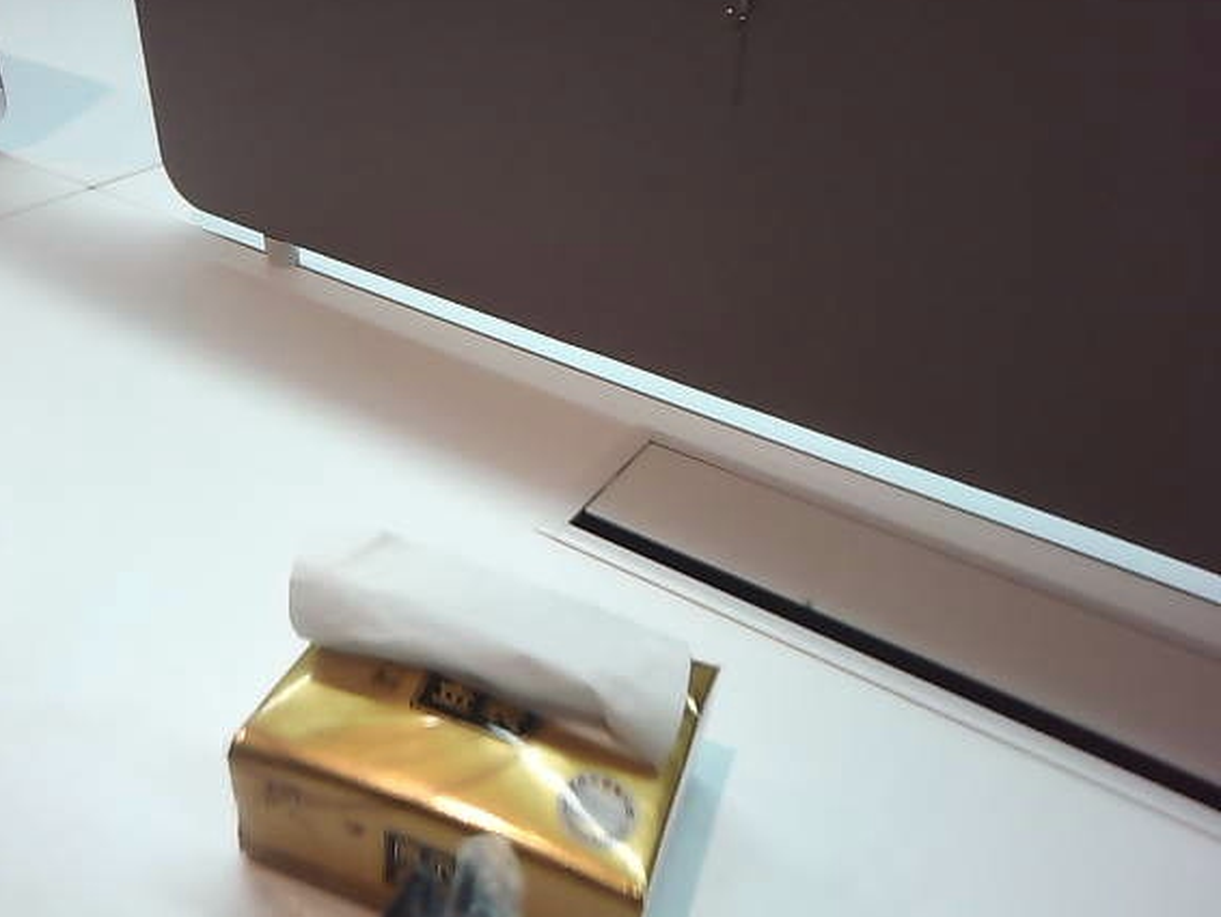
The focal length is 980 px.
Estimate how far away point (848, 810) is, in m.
0.37
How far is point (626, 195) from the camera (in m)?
0.52
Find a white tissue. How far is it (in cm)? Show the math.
Position in the image: (374, 594)
Opposite edges: (294, 565), (683, 707)
Span in the image = √((683 - 294)² + (707 - 565)²) = 414 px
Actual span ≈ 13.1 cm
Distance = focal length × actual span / span in the image = 980 × 13.1 / 414 = 31.0 cm
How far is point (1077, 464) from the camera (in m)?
0.47
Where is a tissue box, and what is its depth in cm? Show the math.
Position in the image: (369, 762)
Opposite edges: (254, 713), (663, 835)
Span in the image = √((663 - 254)² + (835 - 713)²) = 427 px
Actual span ≈ 13.1 cm
Distance = focal length × actual span / span in the image = 980 × 13.1 / 427 = 30.1 cm
